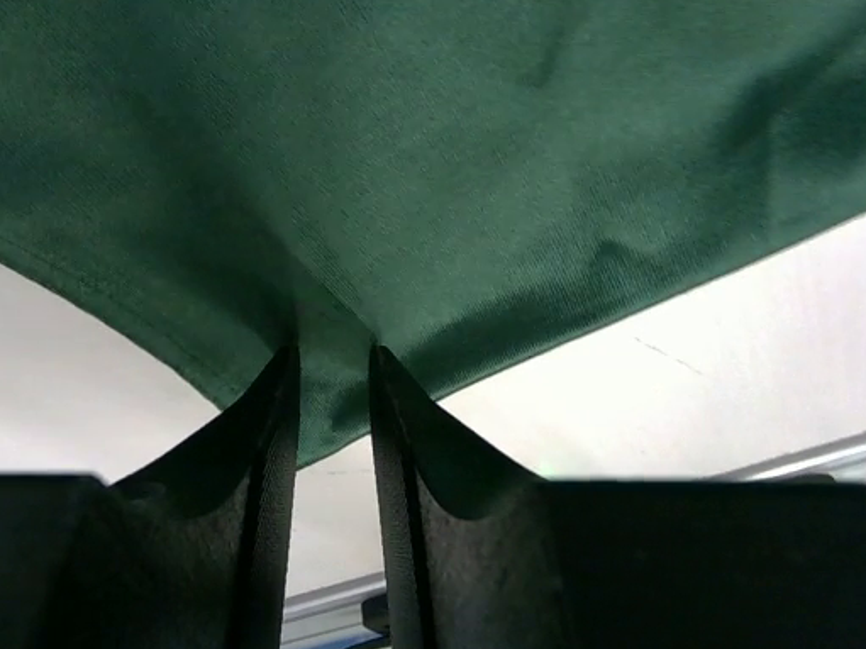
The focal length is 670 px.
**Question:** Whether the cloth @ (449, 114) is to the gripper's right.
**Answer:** Yes.

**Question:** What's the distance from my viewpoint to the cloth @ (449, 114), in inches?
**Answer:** I'd say 4.5 inches.

